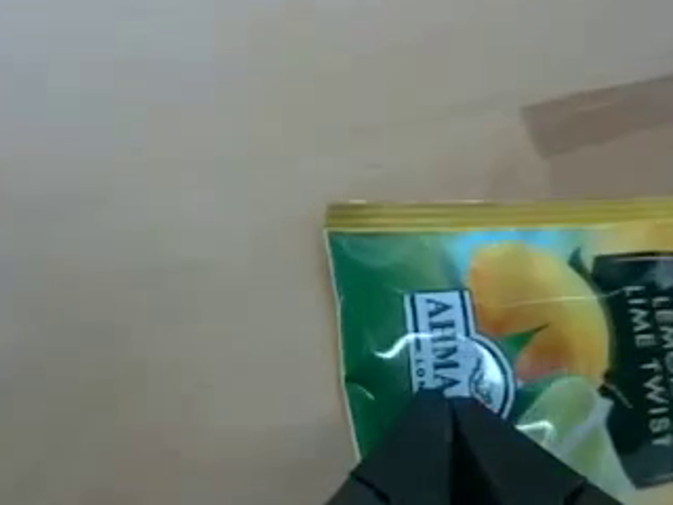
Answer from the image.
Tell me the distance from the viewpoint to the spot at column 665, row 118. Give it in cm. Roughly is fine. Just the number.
15
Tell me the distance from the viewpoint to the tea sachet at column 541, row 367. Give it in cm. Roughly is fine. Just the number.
11
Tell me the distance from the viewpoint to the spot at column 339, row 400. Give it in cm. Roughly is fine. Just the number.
10
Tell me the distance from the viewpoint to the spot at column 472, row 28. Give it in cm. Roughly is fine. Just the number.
14
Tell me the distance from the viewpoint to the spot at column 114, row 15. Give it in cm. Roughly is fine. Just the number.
11
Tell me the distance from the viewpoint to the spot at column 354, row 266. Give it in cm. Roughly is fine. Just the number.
11
